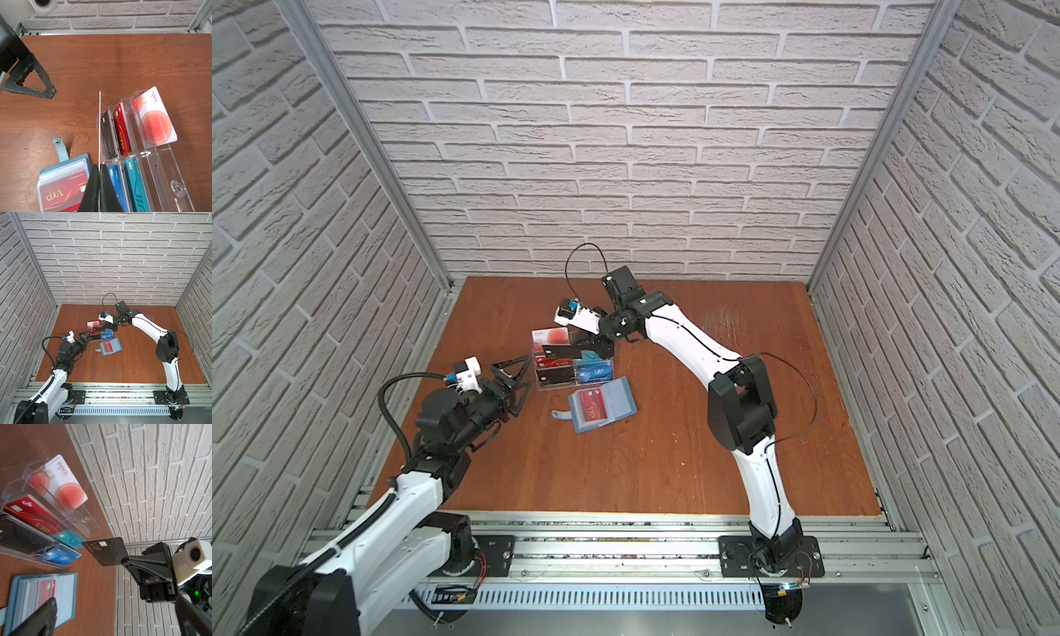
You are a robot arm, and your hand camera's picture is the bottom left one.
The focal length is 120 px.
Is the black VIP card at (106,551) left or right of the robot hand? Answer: Left.
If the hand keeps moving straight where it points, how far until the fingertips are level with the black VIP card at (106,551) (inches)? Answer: 3.4 inches.
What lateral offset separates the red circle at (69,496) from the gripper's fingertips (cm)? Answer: Left 7.9 centimetres.
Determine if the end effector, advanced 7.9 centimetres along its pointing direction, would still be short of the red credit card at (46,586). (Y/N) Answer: Y.
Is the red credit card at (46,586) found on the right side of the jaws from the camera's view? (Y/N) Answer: N.
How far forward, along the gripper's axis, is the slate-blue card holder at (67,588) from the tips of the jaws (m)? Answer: 0.142 metres.
